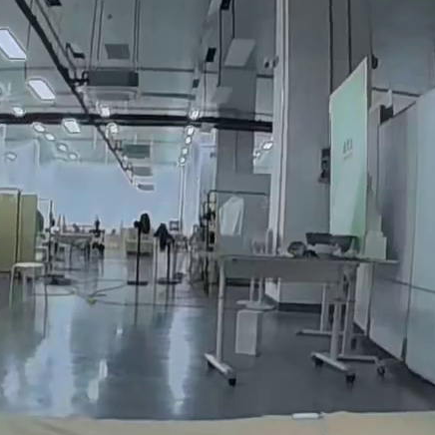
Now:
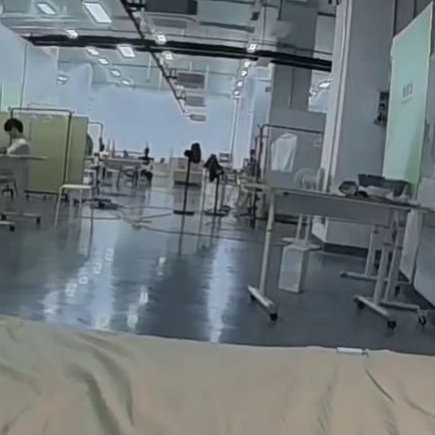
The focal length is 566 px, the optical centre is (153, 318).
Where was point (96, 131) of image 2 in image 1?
[46, 207]
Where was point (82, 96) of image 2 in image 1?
[30, 173]
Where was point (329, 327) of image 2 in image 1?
[288, 388]
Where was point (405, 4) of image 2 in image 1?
[340, 60]
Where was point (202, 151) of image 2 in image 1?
[151, 220]
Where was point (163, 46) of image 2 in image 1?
[107, 119]
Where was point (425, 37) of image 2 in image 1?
[362, 91]
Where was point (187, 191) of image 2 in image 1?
[139, 261]
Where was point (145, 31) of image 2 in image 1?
[88, 105]
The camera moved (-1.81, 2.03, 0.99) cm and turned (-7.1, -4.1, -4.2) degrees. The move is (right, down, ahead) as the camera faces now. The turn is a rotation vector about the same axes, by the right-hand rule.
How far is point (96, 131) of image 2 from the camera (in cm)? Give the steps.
In image 1: (46, 207)
Lens distortion: too large to triangulate
Depth by eye ≈ 692.8 cm
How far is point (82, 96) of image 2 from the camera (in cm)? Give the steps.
In image 1: (30, 173)
Lens distortion: too large to triangulate
Depth by eye ≈ 701.8 cm
